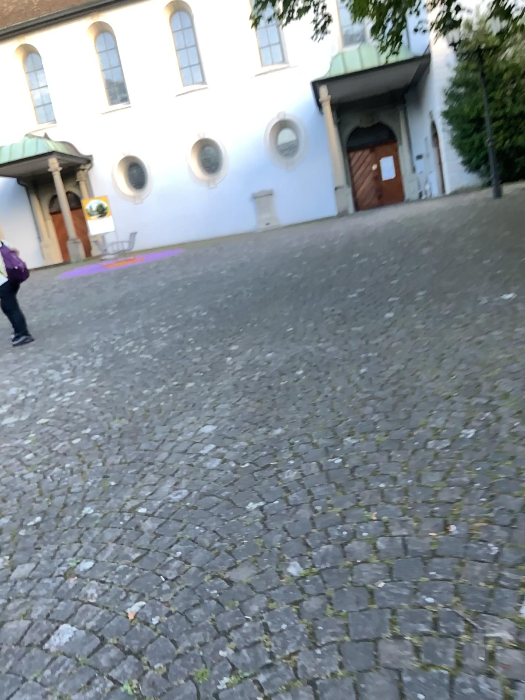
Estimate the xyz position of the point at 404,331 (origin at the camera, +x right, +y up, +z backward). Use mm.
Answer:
(1063, 85, -4359)

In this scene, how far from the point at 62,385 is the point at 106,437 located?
161cm

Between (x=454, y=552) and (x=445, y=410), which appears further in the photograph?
(x=445, y=410)

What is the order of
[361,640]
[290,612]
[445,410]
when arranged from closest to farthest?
[361,640], [290,612], [445,410]

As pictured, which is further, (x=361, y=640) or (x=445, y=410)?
(x=445, y=410)

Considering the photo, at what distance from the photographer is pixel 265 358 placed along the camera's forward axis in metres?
4.44

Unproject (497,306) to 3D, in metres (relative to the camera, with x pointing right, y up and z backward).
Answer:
(1.79, 0.27, -4.45)

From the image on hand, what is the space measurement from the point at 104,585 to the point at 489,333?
285cm

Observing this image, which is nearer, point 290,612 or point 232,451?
point 290,612

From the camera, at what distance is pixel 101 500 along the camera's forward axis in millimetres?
2748

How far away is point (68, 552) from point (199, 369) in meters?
2.25

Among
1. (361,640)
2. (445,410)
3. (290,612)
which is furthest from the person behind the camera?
(445,410)

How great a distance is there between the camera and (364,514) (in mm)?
2158

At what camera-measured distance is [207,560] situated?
6.90ft

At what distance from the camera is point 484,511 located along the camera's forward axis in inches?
79.2

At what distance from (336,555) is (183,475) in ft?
3.45

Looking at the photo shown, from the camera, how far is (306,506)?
2303 mm

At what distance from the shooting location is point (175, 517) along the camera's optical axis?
8.05ft

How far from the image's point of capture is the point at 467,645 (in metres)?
1.50

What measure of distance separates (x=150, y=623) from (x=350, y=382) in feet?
6.61

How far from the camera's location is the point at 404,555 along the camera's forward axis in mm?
1888

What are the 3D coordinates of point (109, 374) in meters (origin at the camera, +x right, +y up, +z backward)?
(-1.27, -0.27, -4.91)

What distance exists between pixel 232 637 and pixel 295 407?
1.73m
